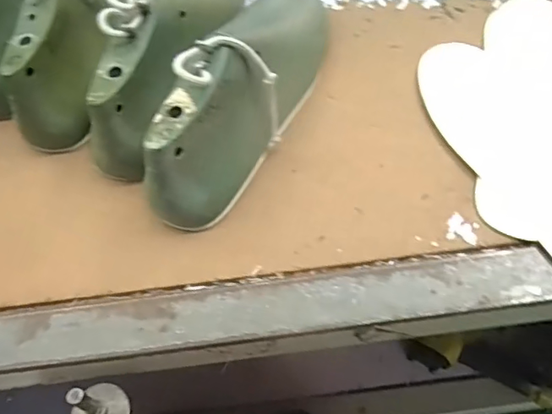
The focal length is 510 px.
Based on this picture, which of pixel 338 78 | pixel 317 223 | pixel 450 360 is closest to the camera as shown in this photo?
pixel 317 223

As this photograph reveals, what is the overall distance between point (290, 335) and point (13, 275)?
199 millimetres

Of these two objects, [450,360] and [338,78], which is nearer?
[338,78]

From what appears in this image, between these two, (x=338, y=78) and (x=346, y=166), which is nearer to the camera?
(x=346, y=166)

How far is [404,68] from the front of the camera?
1.455 ft

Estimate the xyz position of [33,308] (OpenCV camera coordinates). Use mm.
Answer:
(-165, 69, 343)

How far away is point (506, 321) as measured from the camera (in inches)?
12.96

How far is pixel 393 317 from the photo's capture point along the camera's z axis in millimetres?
329

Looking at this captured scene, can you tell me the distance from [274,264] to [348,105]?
0.504 feet

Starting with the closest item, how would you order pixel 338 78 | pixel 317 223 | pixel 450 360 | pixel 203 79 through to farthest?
pixel 203 79, pixel 317 223, pixel 338 78, pixel 450 360

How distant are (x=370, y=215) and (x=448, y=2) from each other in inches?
10.05

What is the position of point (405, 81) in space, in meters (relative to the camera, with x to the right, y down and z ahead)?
(0.108, -0.105, 0.434)

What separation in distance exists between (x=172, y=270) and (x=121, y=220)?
0.059 metres

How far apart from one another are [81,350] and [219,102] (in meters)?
0.183

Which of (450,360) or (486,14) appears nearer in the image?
(486,14)

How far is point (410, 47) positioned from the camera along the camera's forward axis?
0.457m

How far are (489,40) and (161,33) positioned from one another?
0.282m

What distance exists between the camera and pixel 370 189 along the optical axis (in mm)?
380

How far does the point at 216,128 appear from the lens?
345mm

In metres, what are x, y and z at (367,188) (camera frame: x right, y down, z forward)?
(0.066, -0.013, 0.381)

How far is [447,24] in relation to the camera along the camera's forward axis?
475 mm

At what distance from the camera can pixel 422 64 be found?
0.440 meters

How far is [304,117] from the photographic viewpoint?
0.416 metres
